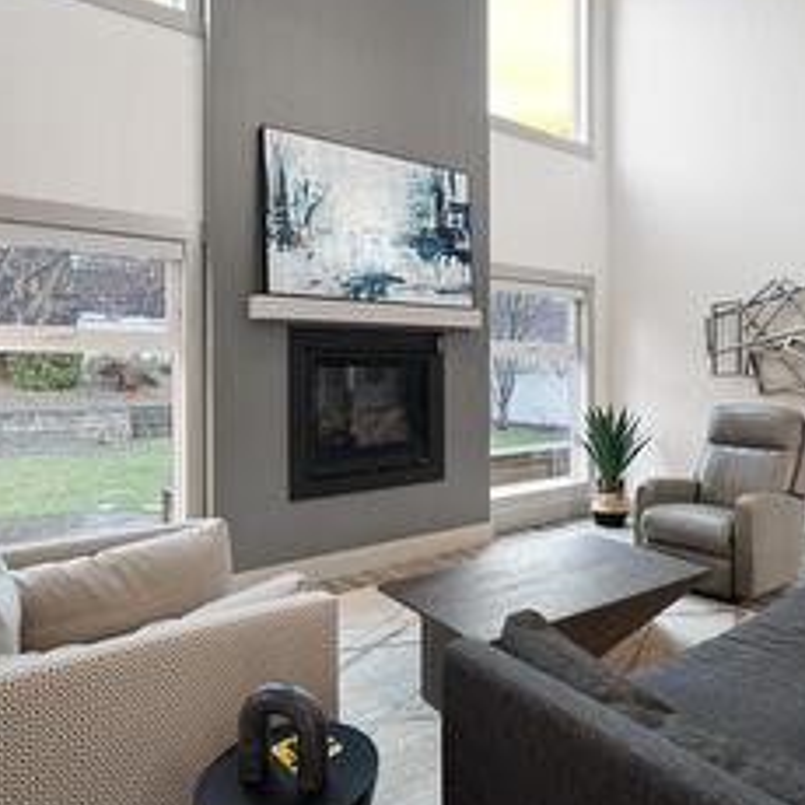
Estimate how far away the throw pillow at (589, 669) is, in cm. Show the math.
Edges: (504, 623), (671, 715)
Physical size ~ 38.3 cm
Apparent size = sqrt((671 - 504)**2 + (715 - 623)**2) = 191 px
Focal length ~ 700 px
Depth = focal length * physical size / apparent size = 700 * 38.3 / 191 = 140.4 cm
